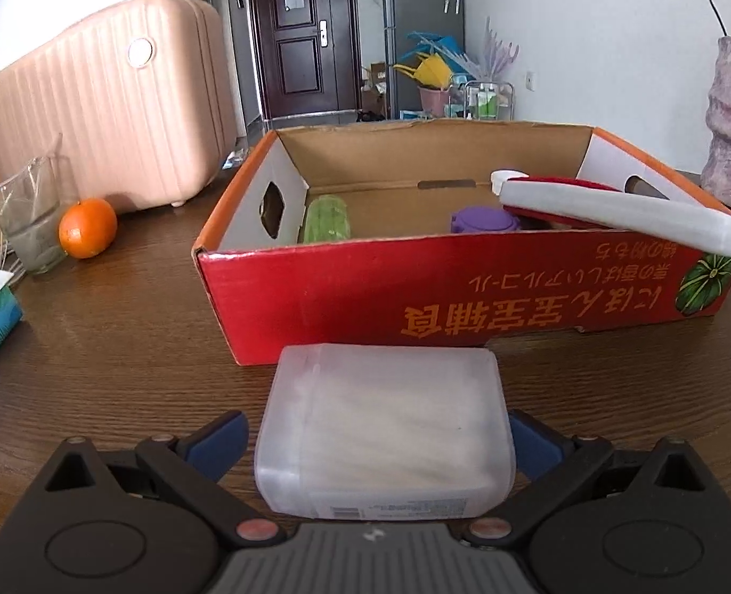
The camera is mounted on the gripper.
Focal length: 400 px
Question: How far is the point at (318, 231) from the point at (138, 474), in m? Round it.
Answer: 0.20m

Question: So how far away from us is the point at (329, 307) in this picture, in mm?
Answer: 178mm

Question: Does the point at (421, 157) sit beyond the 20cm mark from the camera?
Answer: Yes

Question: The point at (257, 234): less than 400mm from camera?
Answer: Yes

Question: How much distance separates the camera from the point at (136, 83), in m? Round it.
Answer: 0.29m

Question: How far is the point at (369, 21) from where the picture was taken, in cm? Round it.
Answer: 365cm

